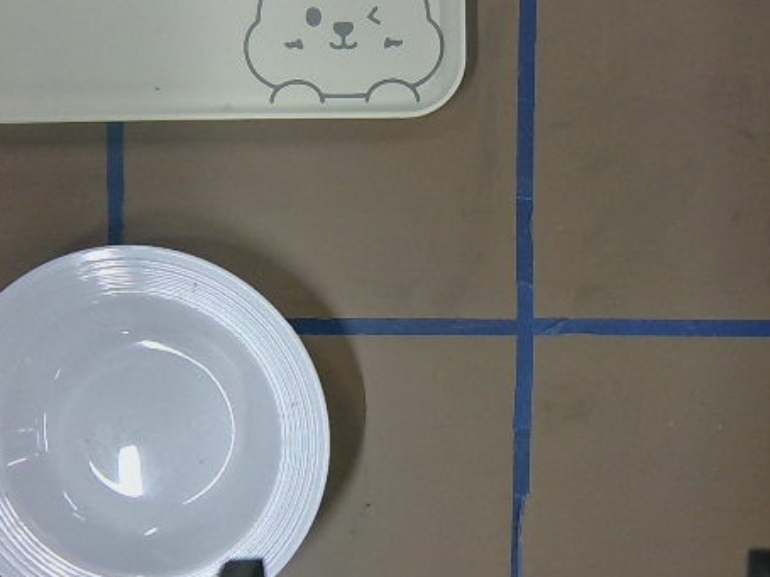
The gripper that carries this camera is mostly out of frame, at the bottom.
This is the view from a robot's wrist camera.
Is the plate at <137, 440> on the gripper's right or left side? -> left
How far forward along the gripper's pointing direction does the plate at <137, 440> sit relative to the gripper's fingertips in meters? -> about 0.307 metres
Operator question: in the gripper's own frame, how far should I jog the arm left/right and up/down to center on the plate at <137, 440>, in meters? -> left 0.197 metres, then down 0.069 metres
